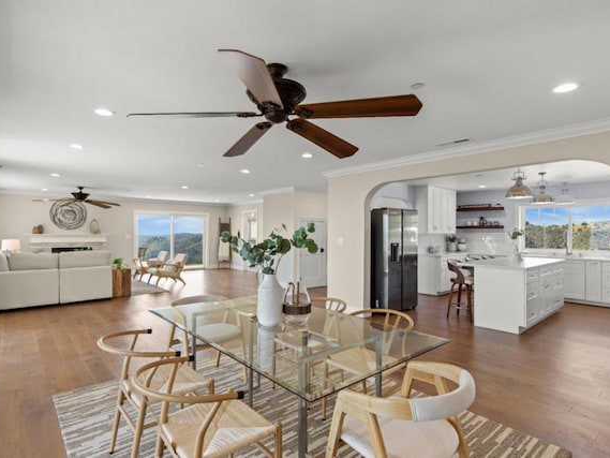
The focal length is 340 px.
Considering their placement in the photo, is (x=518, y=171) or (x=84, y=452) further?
(x=518, y=171)

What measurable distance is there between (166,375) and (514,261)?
5252 mm

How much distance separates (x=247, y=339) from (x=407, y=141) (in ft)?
8.83

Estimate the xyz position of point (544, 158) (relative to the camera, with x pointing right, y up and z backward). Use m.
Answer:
(2.35, 0.70, -3.41)

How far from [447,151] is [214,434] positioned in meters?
3.75

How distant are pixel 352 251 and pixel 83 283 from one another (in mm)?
4785

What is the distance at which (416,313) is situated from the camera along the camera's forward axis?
18.5 ft

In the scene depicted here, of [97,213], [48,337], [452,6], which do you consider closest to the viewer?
[452,6]

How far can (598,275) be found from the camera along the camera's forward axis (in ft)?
20.7

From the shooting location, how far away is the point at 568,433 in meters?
2.29

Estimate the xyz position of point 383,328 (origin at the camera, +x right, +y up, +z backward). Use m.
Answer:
(0.55, -0.71, -2.43)

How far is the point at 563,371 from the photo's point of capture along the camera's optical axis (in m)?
3.29

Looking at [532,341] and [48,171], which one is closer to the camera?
[532,341]

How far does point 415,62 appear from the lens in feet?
6.55

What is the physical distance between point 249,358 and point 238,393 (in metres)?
0.53

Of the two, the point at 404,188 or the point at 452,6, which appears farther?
the point at 404,188

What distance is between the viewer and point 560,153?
3.33 m

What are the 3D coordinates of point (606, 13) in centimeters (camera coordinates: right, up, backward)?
(136, 97, -157)

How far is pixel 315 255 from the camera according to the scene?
8398 mm

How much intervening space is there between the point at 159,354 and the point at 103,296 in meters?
5.34

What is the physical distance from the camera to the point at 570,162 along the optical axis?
494 cm

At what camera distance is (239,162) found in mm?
4899

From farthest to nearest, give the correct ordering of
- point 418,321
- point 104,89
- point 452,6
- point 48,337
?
point 418,321 > point 48,337 > point 104,89 > point 452,6
